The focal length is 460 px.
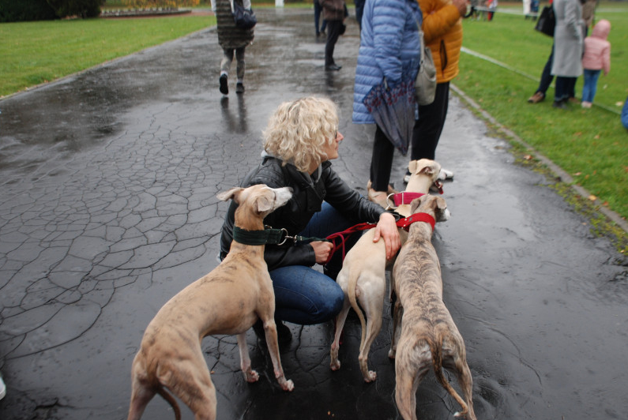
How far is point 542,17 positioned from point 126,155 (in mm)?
8207

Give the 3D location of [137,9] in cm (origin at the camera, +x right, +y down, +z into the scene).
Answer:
(-1404, -1602, 3836)

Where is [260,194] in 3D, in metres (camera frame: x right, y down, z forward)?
(-0.30, -0.09, 2.66)

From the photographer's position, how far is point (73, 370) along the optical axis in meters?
3.16

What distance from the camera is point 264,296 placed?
270 cm

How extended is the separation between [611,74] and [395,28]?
445 inches

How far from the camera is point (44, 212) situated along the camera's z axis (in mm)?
5341

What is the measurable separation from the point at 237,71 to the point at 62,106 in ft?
11.7

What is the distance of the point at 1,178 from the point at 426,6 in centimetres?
568

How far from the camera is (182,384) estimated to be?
2.07 meters

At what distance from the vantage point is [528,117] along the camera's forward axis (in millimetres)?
8479

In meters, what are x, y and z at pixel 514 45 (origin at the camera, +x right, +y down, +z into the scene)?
(8.58, -7.02, 19.24)

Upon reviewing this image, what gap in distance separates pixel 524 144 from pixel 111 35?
18999 mm

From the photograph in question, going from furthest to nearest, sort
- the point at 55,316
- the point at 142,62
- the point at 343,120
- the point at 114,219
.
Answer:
1. the point at 142,62
2. the point at 343,120
3. the point at 114,219
4. the point at 55,316

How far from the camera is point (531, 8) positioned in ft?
131

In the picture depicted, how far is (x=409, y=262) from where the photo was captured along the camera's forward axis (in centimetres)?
293

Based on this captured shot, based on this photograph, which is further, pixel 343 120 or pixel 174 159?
pixel 343 120

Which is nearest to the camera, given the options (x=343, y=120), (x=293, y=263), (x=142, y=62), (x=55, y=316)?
(x=293, y=263)

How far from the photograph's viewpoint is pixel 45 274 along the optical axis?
4.23 m

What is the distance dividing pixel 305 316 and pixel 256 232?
0.67m

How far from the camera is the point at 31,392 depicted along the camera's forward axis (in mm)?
2985

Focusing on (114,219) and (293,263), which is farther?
(114,219)

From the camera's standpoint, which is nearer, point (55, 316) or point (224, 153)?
point (55, 316)
